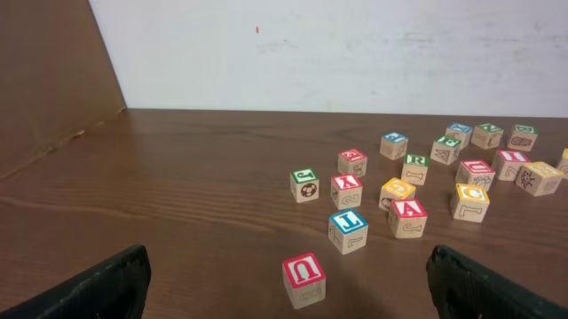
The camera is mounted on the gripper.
Distance of the brown board seen at [44, 81] from camera < 370 mm? Return a boolean.
false
Distance of the point at [242, 226] from camera < 240 mm? Return a boolean.
false
Distance of the point at [473, 28] from camera < 400 mm? Return a boolean.
false
Distance of the point at [33, 177] from camera < 700 mm? Return a boolean.
true
Distance of the point at [500, 245] from camera < 450 mm? Return a boolean.
true
Distance of the point at [499, 210] from camera < 200 mm? Return a boolean.
false
Find the distance between the point at [153, 12] and the camera. Roughly is fine.
574 mm
I'd like the distance from the camera to the point at [217, 37]. Roughly is fine.
576 mm
